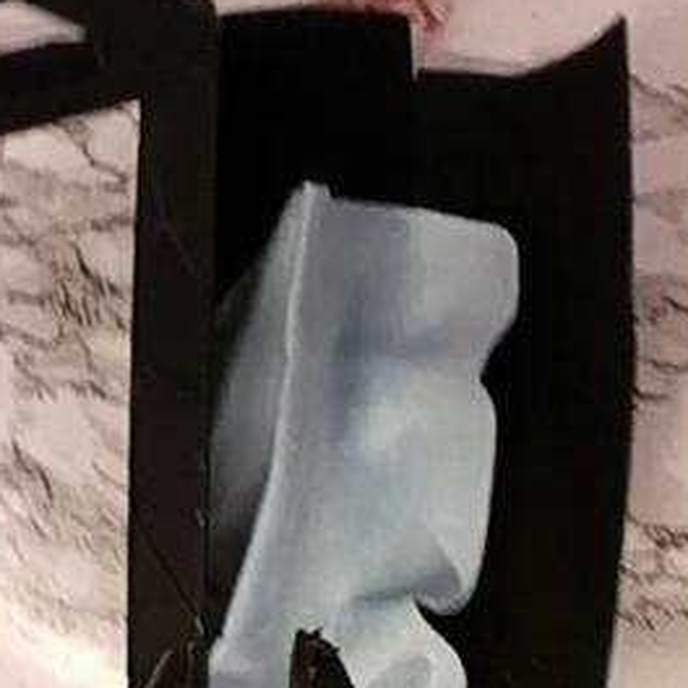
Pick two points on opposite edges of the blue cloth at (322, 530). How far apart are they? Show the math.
Actual span ~ 5.1 cm
Endpoints: (211, 516), (480, 550)
Apparent span = sqrt((480 - 211)**2 + (550 - 516)**2) = 271 px
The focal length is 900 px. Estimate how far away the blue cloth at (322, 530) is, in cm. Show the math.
Depth = focal length * actual span / apparent span = 900 * 5.1 / 271 = 16.9 cm
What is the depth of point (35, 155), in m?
0.202
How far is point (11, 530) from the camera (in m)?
0.195
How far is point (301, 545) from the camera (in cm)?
16.8
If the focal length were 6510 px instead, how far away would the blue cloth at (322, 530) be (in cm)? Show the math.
Depth = focal length * actual span / apparent span = 6510 * 5.1 / 271 = 122.5 cm
